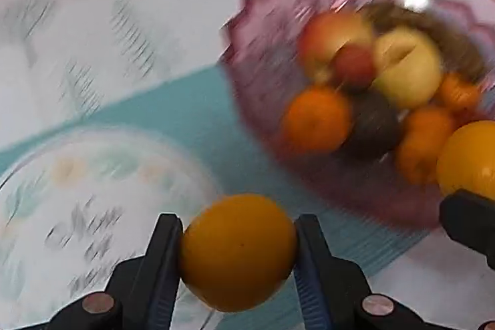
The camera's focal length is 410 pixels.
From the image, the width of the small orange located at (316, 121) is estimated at 4.7 centimeters.
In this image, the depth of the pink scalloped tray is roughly 32.0 centimeters.
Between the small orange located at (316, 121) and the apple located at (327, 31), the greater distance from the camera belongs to the apple.
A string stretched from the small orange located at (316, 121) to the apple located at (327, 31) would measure 8.6 centimeters.
